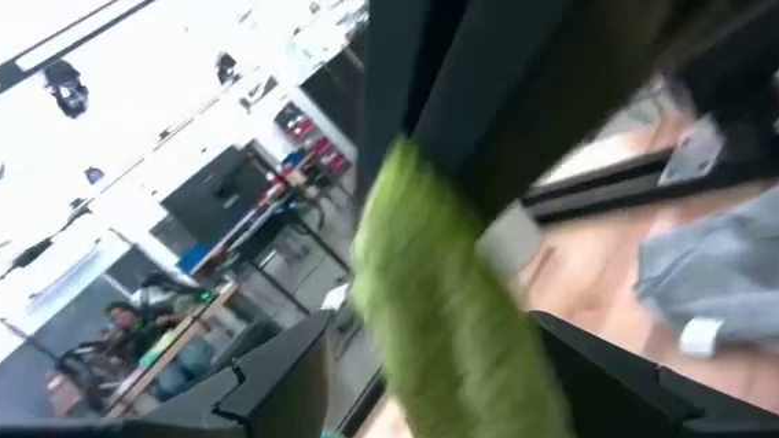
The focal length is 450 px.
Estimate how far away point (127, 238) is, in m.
3.25
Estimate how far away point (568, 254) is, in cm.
52.6
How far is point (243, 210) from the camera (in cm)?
311.8
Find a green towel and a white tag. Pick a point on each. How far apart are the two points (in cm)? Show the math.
Green towel: pixel (470, 379), depth: about 5.0 cm
White tag: pixel (702, 328), depth: about 31.2 cm
Offset across the image: about 21.6 cm
Depth offset = 31.2 - 5.0 = 26.2 cm
Straight-line distance = sqrt(offset across the image^2 + depth offset^2) = sqrt(21.6^2 + 26.2^2) = 34.0 cm
